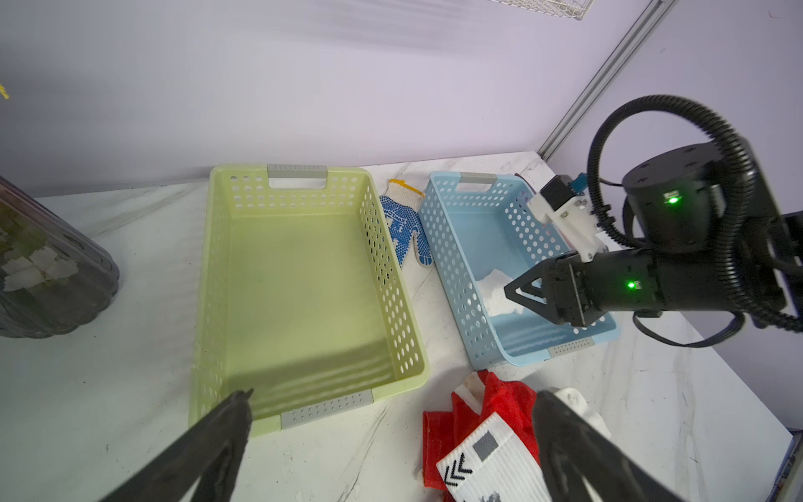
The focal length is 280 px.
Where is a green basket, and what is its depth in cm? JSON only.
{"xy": [308, 333], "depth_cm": 35.1}
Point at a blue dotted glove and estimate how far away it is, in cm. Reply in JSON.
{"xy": [402, 195], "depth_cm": 52.6}
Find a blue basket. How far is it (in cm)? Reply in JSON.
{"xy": [483, 232], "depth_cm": 54.4}
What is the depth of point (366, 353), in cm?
35.7
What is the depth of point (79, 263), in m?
0.271
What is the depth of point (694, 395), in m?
0.472
